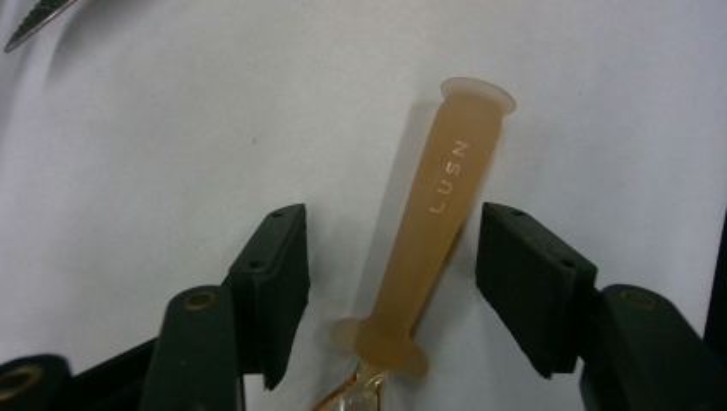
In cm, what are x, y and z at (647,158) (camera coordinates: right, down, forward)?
(8.6, -1.4, 11.1)

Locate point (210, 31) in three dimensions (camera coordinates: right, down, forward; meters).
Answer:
(-0.047, -0.054, 0.114)

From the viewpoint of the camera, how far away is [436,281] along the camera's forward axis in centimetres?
10.8

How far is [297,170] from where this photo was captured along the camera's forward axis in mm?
110

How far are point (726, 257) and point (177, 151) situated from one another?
0.542ft

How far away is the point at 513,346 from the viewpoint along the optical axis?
10.6 centimetres

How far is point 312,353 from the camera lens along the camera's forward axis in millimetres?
105

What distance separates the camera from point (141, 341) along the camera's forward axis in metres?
0.10

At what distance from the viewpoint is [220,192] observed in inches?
4.30

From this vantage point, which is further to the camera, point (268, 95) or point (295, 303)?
point (268, 95)

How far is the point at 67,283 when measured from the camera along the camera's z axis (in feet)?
0.35

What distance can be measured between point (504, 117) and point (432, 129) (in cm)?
2.4

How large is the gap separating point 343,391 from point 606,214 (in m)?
0.09

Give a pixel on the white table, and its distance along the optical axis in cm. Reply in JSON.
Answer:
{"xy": [172, 129], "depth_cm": 11.1}

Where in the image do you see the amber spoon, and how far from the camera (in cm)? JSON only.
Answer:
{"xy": [434, 223], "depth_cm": 9.7}

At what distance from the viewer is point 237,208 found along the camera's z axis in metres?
0.11

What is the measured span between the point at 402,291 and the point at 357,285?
1.5cm

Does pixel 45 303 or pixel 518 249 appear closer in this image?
pixel 518 249

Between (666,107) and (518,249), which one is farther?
(666,107)
